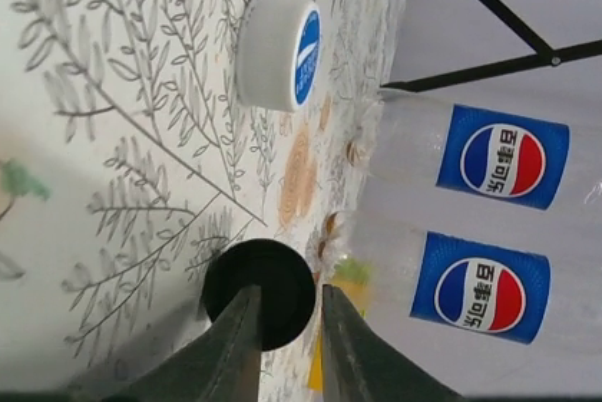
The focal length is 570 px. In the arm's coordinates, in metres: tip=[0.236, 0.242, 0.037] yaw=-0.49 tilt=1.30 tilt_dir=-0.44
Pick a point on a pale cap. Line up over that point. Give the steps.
Pale cap: pixel (280, 56)
Spot straight below the gripper: (291, 299)
Offset right in the picture ≈ 0.035 m
Offset up in the picture ≈ 0.049 m
Picture right, in the arm's axes = (cos(yaw), sin(yaw)) = (cos(-0.49), sin(-0.49)) = (0.882, -0.471)
Picture up, in the arm's axes = (-sin(yaw), cos(yaw)) = (0.471, 0.882)
Move = offset right × picture right + offset up × picture up = 0.035 × (0.882, -0.471) + 0.049 × (0.471, 0.882) = (0.054, 0.027) m
New position = tip + move = (0.236, 0.242) + (0.054, 0.027) = (0.290, 0.269) m
Length of the move = √(0.054² + 0.027²) = 0.060 m
Already lined up (within 0.02 m)? 0.060 ≥ 0.02, so no
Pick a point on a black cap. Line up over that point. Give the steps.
Black cap: pixel (268, 272)
Spot straight below the gripper: (291, 299)
Offset right in the picture ≈ 0.003 m
Offset up in the picture ≈ 0.006 m
Picture right, in the arm's axes = (cos(yaw), sin(yaw)) = (cos(-0.49), sin(-0.49)) = (0.882, -0.471)
Picture up, in the arm's axes = (-sin(yaw), cos(yaw)) = (0.471, 0.882)
Move = offset right × picture right + offset up × picture up = 0.003 × (0.882, -0.471) + 0.006 × (0.471, 0.882) = (0.005, 0.004) m
New position = tip + move = (0.236, 0.242) + (0.005, 0.004) = (0.241, 0.246) m
Length of the move = √(0.005² + 0.004²) = 0.006 m
Already lined up (within 0.02 m)? 0.006 < 0.02, so yes
